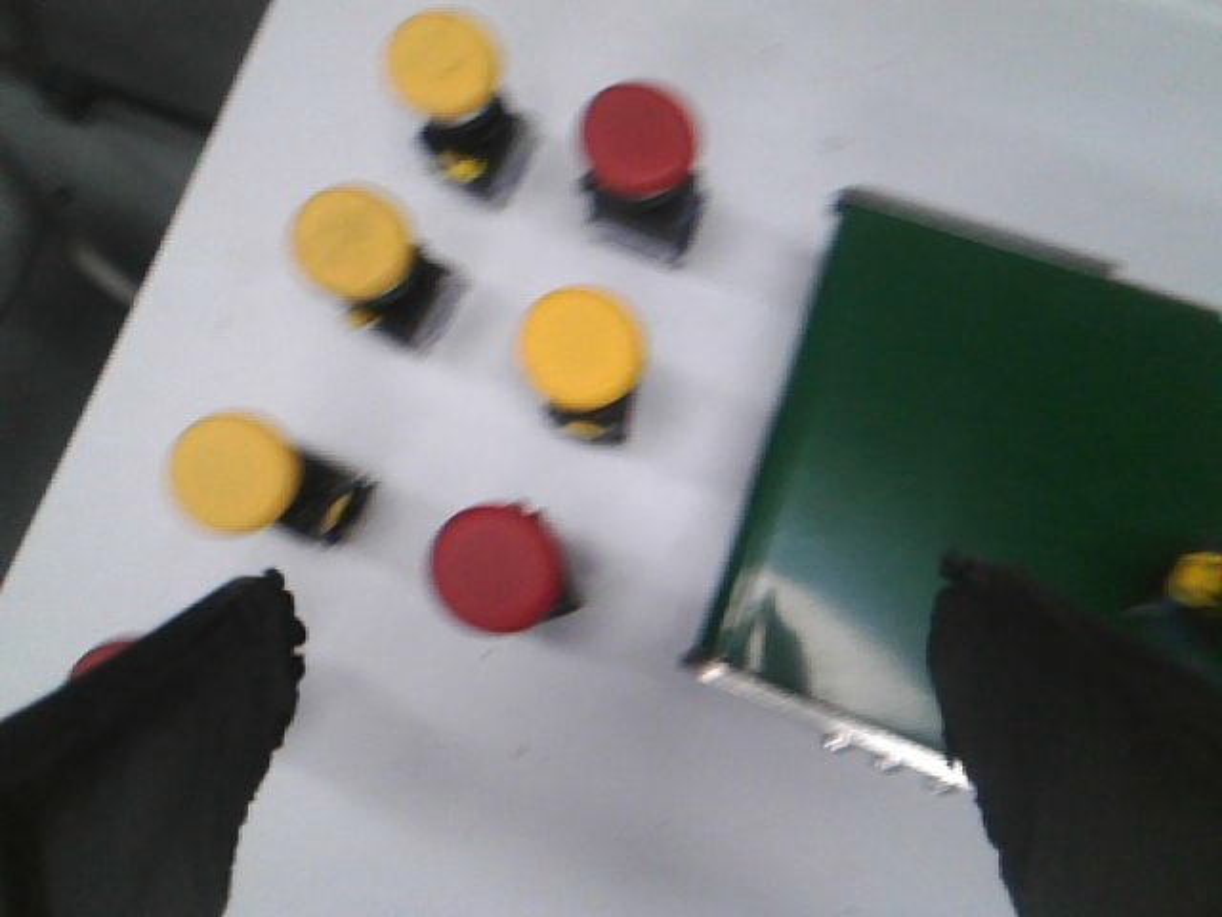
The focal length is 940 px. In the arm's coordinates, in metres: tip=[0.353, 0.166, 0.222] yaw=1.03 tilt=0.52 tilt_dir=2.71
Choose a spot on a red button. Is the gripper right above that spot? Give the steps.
Red button: pixel (638, 132)
Where the gripper would land: (629, 614)
Gap right in the picture ≈ 0.000 m
Gap up in the picture ≈ 0.146 m
Picture right, in the arm's axes = (cos(yaw), sin(yaw)) = (cos(1.03), sin(1.03)) = (0.515, 0.857)
Picture up, in the arm's axes = (-sin(yaw), cos(yaw)) = (-0.857, 0.515)
Move = gap right × picture right + gap up × picture up = 0.000 × (0.515, 0.857) + 0.146 × (-0.857, 0.515) = (-0.125, 0.075) m
New position = tip + move = (0.353, 0.166) + (-0.125, 0.075) = (0.228, 0.241) m
Distance to move = √((-0.125)² + 0.075²) = 0.146 m
Lined up (within 0.02 m)? 0.146 ≥ 0.02, so no
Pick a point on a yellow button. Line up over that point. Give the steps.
Yellow button: pixel (235, 472)
Where the gripper would land: (629, 614)
Gap right in the picture ≈ -0.114 m
Gap up in the picture ≈ 0.039 m
Picture right, in the arm's axes = (cos(yaw), sin(yaw)) = (cos(1.03), sin(1.03)) = (0.515, 0.857)
Picture up, in the arm's axes = (-sin(yaw), cos(yaw)) = (-0.857, 0.515)
Move = gap right × picture right + gap up × picture up = -0.114 × (0.515, 0.857) + 0.039 × (-0.857, 0.515) = (-0.092, -0.078) m
New position = tip + move = (0.353, 0.166) + (-0.092, -0.078) = (0.261, 0.088) m
Distance to move = √((-0.092)² + (-0.078)²) = 0.121 m
Lined up already (within 0.02 m)? 0.121 ≥ 0.02, so no
